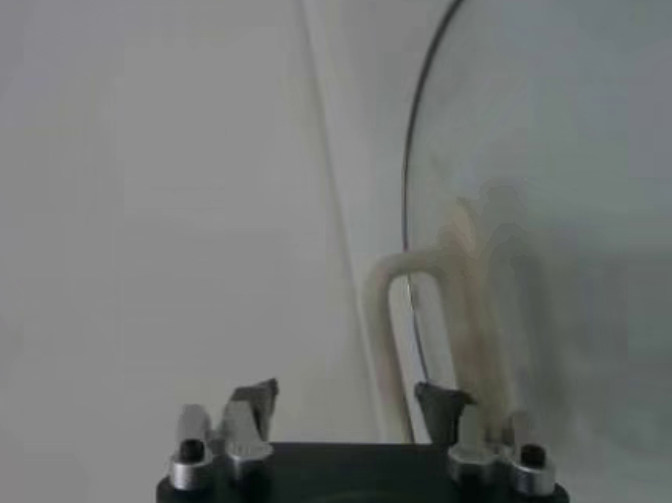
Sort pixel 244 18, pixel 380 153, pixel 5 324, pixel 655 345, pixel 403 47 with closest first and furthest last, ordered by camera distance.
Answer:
1. pixel 655 345
2. pixel 403 47
3. pixel 380 153
4. pixel 5 324
5. pixel 244 18

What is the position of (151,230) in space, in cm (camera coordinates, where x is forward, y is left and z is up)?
(49.3, 17.7, 2.0)

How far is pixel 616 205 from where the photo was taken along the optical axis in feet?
0.555

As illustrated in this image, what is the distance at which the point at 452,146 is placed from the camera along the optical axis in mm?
265

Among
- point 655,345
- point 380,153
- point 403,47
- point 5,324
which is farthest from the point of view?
point 5,324

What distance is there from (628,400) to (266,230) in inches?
15.12

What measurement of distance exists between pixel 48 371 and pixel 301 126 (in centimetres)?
33.4

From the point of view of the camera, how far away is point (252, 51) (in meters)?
0.521

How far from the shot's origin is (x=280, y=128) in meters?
0.521

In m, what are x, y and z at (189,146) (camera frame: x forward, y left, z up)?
(0.504, 0.143, 0.101)

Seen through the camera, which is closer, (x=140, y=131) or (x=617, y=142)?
(x=617, y=142)

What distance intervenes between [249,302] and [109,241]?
14.4 cm

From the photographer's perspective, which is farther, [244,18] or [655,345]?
[244,18]

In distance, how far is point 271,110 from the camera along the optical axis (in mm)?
521

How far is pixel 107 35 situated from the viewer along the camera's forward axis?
1.622 ft

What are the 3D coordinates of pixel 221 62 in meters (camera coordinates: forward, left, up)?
(0.514, 0.114, 0.187)

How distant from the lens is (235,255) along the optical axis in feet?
1.666

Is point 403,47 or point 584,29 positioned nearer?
point 584,29

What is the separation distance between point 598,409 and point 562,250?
0.061 m

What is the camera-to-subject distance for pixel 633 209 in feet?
0.535

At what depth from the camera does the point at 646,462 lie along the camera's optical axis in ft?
0.578

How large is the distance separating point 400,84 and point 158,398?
1.188 feet

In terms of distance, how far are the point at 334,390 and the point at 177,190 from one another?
0.826 feet
